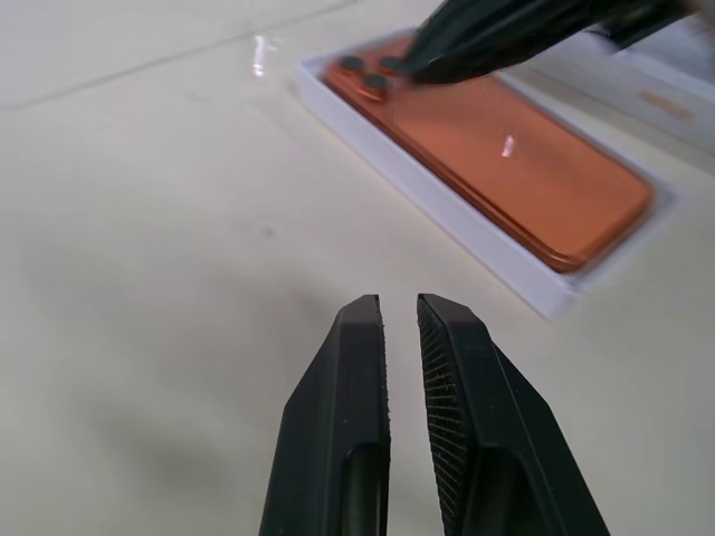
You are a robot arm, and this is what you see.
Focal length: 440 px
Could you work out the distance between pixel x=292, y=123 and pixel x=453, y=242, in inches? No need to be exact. 5 in
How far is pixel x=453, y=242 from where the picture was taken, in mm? 209 mm
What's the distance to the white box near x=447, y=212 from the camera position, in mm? 208 mm
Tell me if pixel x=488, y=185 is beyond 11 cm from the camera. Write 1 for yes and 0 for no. 1
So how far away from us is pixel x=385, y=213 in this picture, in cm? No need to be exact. 22 cm
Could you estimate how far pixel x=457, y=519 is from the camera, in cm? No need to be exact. 6 cm
